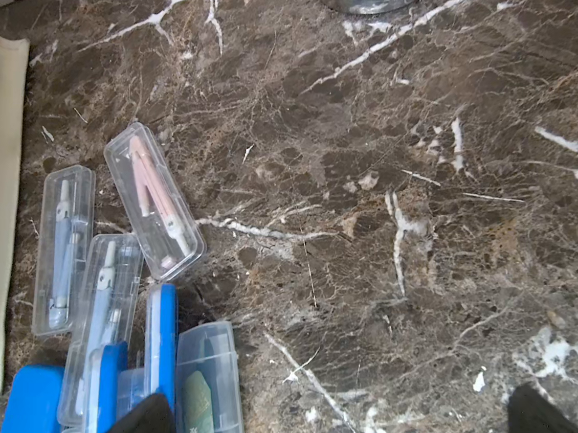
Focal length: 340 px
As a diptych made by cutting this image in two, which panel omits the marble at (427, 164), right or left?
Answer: left
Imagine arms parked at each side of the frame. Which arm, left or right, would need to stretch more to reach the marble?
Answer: left
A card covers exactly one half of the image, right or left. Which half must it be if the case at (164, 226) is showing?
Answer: right
